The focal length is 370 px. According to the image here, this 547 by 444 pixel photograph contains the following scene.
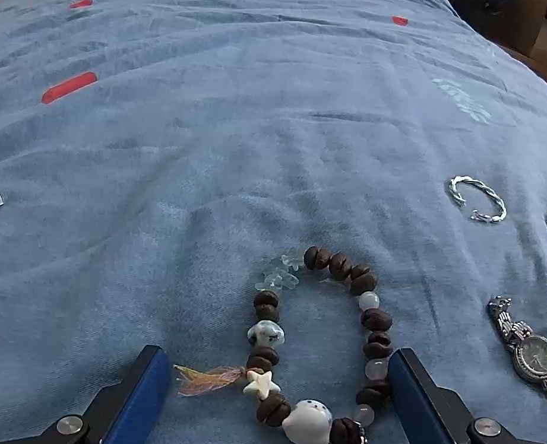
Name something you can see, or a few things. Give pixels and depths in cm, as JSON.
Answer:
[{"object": "blue bedspread", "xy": [151, 149], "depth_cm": 18.2}, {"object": "silver watch", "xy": [532, 357], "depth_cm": 12.2}]

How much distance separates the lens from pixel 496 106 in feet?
1.101

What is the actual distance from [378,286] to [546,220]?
0.156 metres

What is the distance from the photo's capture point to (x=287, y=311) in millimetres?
126

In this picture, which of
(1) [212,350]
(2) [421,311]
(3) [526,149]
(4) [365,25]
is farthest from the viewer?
(4) [365,25]

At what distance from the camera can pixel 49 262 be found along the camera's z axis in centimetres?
12.7

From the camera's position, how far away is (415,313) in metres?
0.131

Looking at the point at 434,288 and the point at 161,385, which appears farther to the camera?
the point at 434,288

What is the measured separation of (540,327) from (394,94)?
0.212m

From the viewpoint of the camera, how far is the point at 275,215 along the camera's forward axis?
15.7cm

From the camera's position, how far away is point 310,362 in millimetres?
113

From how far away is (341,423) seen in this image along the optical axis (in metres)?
0.096

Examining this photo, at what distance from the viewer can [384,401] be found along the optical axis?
104 mm

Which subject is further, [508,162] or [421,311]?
[508,162]

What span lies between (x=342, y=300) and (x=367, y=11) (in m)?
0.597

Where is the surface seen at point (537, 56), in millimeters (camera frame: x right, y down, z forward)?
(1174, -785, 1208)

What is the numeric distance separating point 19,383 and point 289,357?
0.094 m

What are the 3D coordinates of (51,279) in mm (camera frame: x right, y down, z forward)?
(-86, 21, 122)
